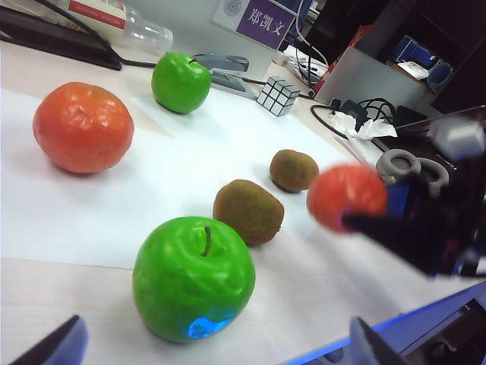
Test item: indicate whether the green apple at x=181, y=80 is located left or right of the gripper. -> left
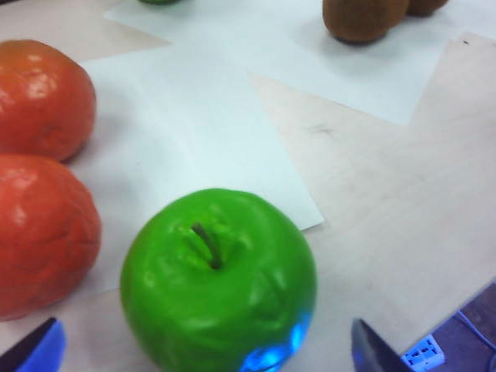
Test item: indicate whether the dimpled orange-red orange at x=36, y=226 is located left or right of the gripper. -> left
